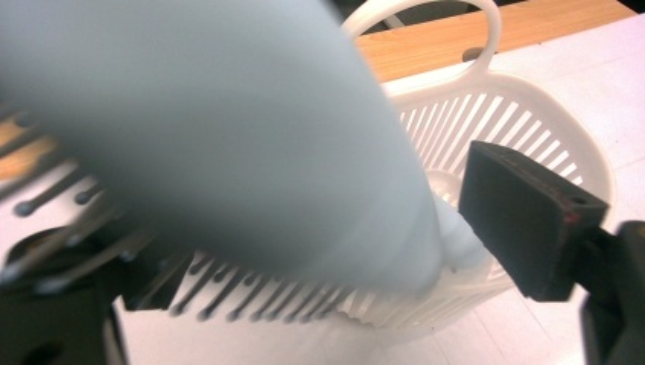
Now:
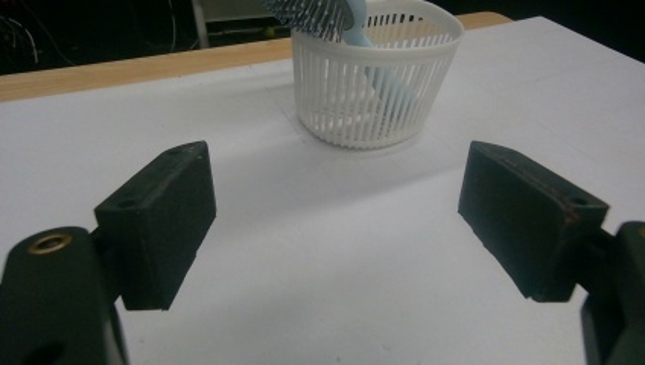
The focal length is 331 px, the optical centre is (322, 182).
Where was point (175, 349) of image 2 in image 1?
out of view
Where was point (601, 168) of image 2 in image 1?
out of view
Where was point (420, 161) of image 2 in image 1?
[484, 346]
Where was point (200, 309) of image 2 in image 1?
out of view
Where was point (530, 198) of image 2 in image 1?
on the gripper
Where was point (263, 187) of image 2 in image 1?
out of view
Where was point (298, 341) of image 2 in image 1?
out of view
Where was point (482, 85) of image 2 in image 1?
hidden
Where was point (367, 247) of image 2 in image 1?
out of view
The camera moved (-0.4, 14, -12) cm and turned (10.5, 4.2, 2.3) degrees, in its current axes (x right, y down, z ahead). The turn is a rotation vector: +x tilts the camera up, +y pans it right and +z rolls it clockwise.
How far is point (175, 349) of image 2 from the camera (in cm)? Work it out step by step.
Same point in image 1: out of view, so can't triangulate
Estimated depth: about 16.8 cm
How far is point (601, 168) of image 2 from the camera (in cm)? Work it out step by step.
Same point in image 1: out of view, so can't triangulate
Estimated depth: about 30.8 cm
